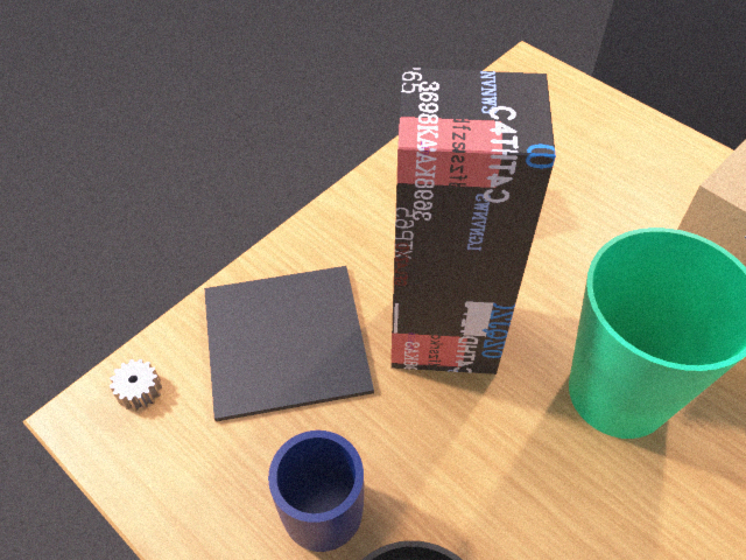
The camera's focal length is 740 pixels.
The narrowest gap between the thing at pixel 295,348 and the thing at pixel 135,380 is 3.3 cm.
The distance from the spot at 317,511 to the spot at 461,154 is 22.8 cm.
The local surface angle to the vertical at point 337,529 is 1 degree.
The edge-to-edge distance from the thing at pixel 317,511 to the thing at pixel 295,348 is 4.5 cm.
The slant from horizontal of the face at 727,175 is 0 degrees.
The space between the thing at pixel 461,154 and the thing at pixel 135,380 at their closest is 15.1 cm.
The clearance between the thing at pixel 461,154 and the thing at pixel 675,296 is 3.3 cm.
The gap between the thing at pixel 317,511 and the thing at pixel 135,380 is 10.7 cm.
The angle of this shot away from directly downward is 36 degrees.
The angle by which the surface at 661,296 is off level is 83 degrees.
